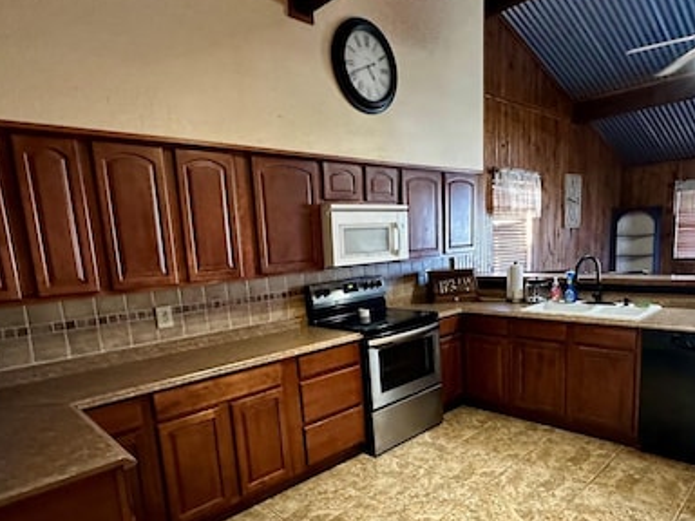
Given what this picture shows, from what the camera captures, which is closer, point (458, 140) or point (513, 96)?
point (458, 140)

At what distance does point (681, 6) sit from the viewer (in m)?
4.57

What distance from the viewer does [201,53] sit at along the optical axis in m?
2.76

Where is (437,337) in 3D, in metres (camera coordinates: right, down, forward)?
(0.68, 0.59, 3.37)

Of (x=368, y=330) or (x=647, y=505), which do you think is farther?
(x=368, y=330)

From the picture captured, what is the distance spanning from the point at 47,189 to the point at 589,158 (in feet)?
22.3

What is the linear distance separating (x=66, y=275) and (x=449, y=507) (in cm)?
221

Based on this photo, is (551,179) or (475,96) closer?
(475,96)

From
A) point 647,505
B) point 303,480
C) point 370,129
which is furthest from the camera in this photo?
point 370,129

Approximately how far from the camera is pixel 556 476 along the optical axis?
2.55 meters

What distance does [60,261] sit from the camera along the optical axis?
7.36 feet

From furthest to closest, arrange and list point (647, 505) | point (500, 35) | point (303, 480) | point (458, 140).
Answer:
point (500, 35), point (458, 140), point (303, 480), point (647, 505)

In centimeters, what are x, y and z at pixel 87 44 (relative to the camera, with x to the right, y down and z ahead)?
(-118, -97, 241)

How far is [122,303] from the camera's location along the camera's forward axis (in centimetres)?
261

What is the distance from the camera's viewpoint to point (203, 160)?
2683 mm

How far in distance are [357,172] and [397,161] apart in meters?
0.42

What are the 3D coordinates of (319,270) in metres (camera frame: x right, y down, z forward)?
(-0.17, 0.09, 3.19)

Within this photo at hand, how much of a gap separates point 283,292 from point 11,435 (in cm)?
179

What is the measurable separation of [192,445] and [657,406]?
272 cm

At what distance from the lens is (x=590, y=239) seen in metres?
6.99

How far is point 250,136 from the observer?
2.89m

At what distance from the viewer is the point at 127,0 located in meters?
2.52

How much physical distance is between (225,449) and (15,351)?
108 cm
